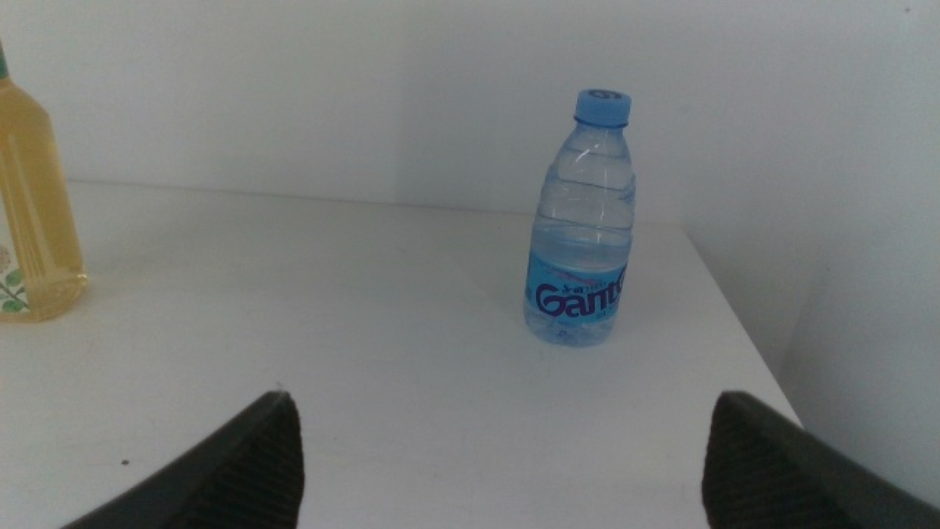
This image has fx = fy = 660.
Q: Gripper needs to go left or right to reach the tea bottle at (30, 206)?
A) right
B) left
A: B)
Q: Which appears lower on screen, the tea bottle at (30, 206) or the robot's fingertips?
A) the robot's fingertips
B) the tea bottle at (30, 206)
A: A)
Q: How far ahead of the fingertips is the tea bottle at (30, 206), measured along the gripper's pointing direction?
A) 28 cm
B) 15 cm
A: A)
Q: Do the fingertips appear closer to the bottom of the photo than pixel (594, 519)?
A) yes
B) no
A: B)
